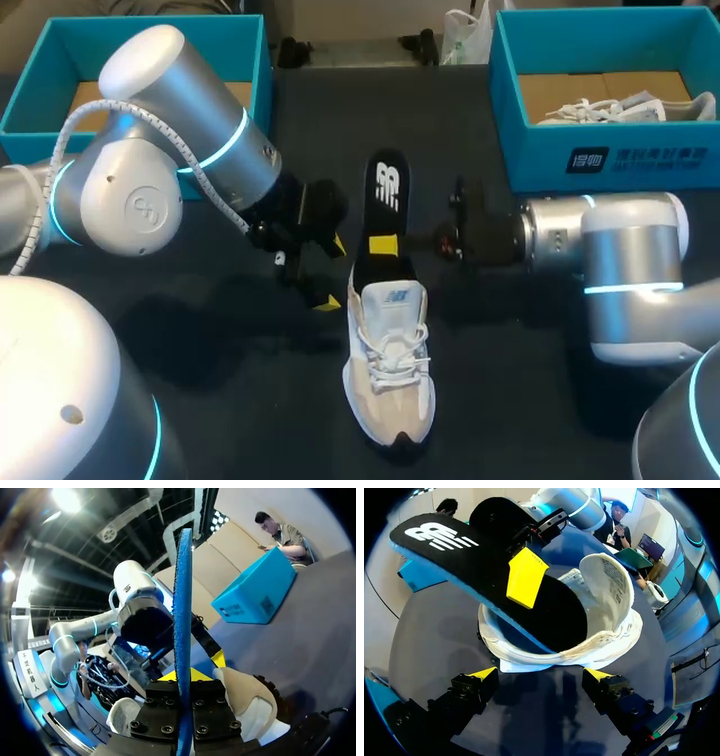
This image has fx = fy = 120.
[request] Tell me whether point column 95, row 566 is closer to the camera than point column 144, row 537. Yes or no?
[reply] Yes.
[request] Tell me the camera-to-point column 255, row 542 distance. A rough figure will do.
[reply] Around 1.7 m.
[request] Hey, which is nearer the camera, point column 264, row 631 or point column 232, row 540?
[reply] Point column 264, row 631.
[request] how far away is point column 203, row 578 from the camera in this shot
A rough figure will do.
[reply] Around 2.2 m.
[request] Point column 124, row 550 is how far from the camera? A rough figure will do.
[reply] Around 3.4 m.
